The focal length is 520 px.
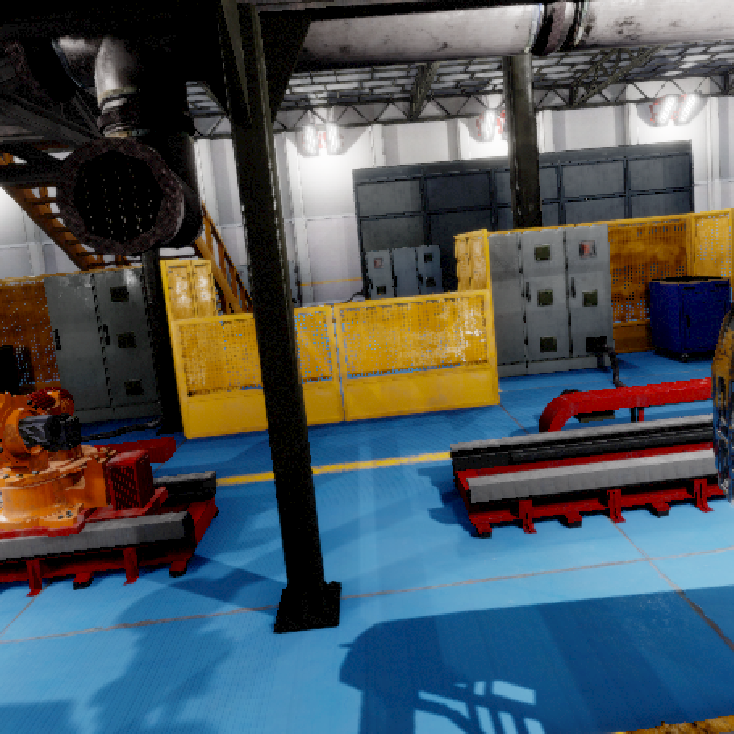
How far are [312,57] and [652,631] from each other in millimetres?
3660

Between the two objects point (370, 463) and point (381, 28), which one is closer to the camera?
point (381, 28)

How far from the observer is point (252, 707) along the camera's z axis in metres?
2.66

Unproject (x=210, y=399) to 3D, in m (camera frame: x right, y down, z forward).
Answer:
(-1.95, 0.37, 6.67)

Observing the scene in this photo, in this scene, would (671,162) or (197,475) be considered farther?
(671,162)

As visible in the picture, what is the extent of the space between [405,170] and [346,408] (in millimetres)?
9753

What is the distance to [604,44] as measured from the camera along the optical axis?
2955 millimetres

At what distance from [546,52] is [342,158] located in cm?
2170

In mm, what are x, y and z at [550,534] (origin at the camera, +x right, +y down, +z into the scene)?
(1300, 1155, 3727)

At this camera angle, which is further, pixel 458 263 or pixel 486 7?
pixel 458 263

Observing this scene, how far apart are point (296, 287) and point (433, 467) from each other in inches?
773

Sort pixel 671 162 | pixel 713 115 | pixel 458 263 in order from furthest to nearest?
pixel 713 115 → pixel 671 162 → pixel 458 263

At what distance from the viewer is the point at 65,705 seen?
2827mm

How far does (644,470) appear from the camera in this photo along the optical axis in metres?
3.73

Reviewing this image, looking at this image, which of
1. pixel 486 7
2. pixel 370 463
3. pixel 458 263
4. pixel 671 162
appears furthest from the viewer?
pixel 671 162

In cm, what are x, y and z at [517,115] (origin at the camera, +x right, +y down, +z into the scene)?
(267, -448, 860)

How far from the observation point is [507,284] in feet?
25.0

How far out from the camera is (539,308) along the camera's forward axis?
7.72 meters

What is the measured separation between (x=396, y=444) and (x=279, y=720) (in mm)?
3342

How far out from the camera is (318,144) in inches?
903

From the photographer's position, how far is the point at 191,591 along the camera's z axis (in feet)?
11.9

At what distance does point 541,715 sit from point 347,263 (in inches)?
896

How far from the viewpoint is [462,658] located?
9.09 ft
